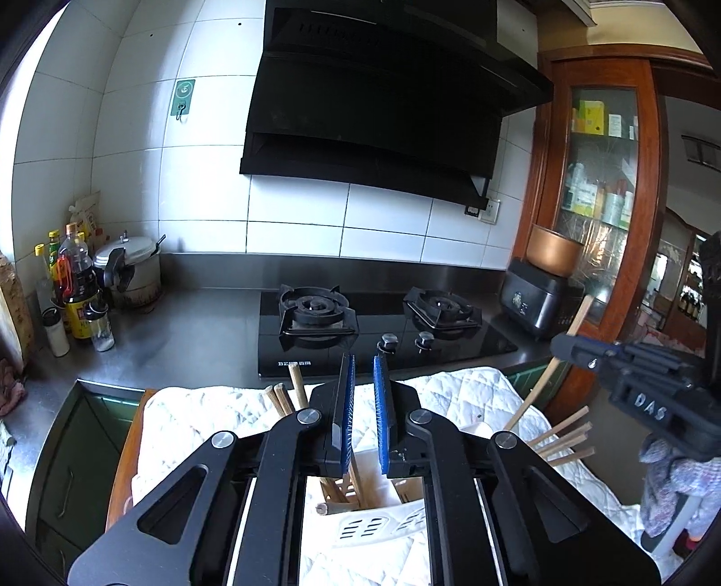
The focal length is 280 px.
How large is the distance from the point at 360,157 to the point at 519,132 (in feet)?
2.64

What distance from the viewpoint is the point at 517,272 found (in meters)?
0.91

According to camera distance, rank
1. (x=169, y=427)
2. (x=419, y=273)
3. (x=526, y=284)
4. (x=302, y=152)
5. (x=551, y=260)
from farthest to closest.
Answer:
(x=419, y=273), (x=526, y=284), (x=551, y=260), (x=302, y=152), (x=169, y=427)

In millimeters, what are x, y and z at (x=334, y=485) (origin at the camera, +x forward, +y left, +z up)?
(189, 24, -161)

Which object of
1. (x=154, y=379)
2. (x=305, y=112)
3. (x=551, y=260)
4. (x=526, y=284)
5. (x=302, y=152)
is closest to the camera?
(x=154, y=379)

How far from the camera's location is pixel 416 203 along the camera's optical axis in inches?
38.32

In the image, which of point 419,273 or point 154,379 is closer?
point 154,379

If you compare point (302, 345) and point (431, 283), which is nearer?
point (302, 345)

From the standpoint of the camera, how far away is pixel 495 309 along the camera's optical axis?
103.5cm

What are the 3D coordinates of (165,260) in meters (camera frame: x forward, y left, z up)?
(0.741, 0.653, 0.101)

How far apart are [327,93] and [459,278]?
867 mm

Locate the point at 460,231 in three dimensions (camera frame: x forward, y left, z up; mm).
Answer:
(1077, -395, 246)

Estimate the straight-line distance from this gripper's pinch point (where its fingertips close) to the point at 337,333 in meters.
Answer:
0.58

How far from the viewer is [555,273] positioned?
0.80 m

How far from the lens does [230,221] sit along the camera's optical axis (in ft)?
2.64

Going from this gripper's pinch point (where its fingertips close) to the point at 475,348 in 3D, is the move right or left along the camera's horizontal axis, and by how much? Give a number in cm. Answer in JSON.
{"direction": "right", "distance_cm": 32.1}

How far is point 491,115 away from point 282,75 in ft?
2.43

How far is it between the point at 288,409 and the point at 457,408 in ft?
1.33

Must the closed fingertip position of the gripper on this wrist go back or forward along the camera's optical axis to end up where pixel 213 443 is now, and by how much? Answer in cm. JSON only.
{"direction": "back", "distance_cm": 6.8}

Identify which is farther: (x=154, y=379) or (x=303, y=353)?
(x=303, y=353)

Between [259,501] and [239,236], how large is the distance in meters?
0.91

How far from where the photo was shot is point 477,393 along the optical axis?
521mm

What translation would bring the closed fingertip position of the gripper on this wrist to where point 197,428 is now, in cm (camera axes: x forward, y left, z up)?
(20.2, 25.5, -17.6)

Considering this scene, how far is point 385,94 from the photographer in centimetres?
69.2

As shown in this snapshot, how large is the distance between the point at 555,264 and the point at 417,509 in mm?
901

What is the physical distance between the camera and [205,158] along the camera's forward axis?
697 mm

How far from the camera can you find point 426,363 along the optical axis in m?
0.65
